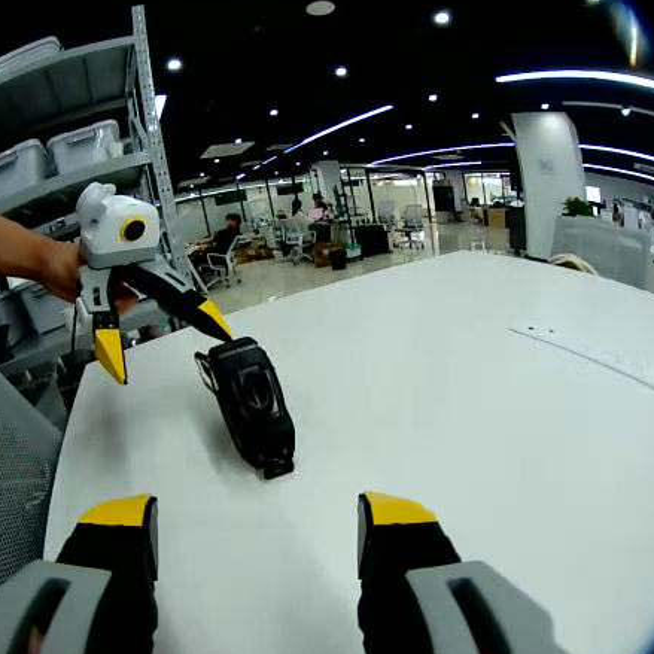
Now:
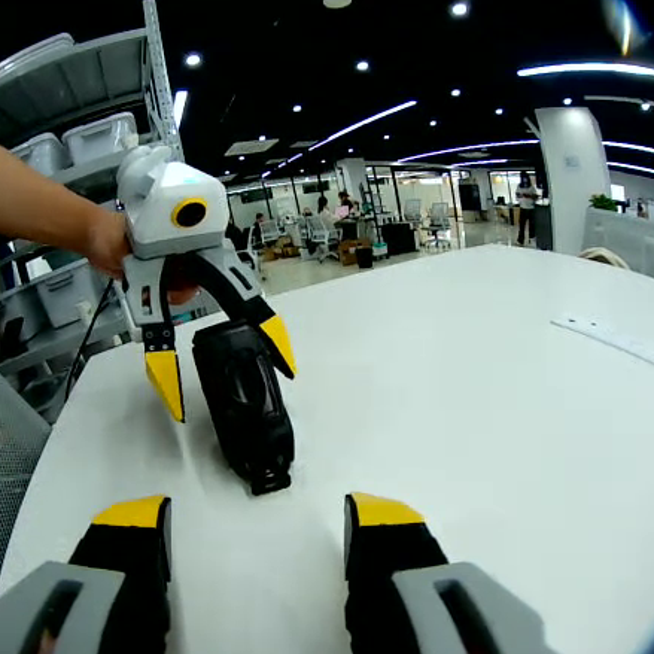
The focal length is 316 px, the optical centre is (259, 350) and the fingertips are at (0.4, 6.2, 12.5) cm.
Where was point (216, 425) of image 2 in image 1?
[228, 424]
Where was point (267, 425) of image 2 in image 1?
[272, 423]
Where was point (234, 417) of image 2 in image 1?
[248, 419]
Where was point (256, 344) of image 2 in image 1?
[263, 359]
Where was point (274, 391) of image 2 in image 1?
[279, 395]
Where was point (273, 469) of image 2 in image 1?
[280, 458]
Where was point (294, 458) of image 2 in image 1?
[295, 449]
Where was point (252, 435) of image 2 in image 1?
[259, 432]
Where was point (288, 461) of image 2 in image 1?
[291, 451]
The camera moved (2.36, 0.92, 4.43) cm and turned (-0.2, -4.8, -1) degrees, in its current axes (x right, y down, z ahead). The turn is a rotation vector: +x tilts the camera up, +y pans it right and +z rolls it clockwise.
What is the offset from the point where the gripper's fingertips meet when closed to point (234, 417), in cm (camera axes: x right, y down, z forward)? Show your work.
Match in image 1: (248, 419)
Lens distortion: small
With the camera's turn undone = (248, 419) rotated by (0.2, 4.8, 1) degrees = (273, 418)
Shift in x = 273 - 234 = 39 px
Pixels from centre = 273 - 259 = 14 px
Depth = (focal length * move right - pixels from centre * move ahead) / shift = (316 * 2.36 - 14 * 4.43) / 39 = (745.76 - 62.02) / 39 = 683.74 / 39 = 17.5 cm
Right of the camera = (x - centre x) * depth / focal length = (234 - 259) * 17.5 / 316 = -1.4 cm
Down from the camera = (y - centre y) * depth / focal length = (417 - 350) * 17.5 / 316 = 3.7 cm
Offset = (right, down, depth) - fingertips = (-1.4, 3.7, 17.5) - (0.4, 6.2, 12.5) = (-1.8, -2.5, 5.0) cm
Between the fingers? no
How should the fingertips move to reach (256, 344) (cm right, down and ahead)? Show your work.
Match in image 1: (263, 359)
Lens distortion: small
With the camera's turn undone = (263, 359) rotated by (0.2, 4.8, 1) degrees = (289, 358)
Shift in x = 289 - 256 = 33 px
Pixels from centre = 289 - 259 = 30 px
Depth = (focal length * move right - pixels from centre * move ahead) / shift = (316 * 2.36 - 30 * 4.43) / 33 = (745.76 - 132.9) / 33 = 612.86 / 33 = 18.6 cm
Right of the camera = (x - centre x) * depth / focal length = (256 - 259) * 18.6 / 316 = -0.2 cm
Down from the camera = (y - centre y) * depth / focal length = (344 - 350) * 18.6 / 316 = -0.4 cm
Offset = (right, down, depth) - fingertips = (-0.2, -0.4, 18.6) - (0.4, 6.2, 12.5) = (-0.6, -6.6, 6.1) cm
Between the fingers? no
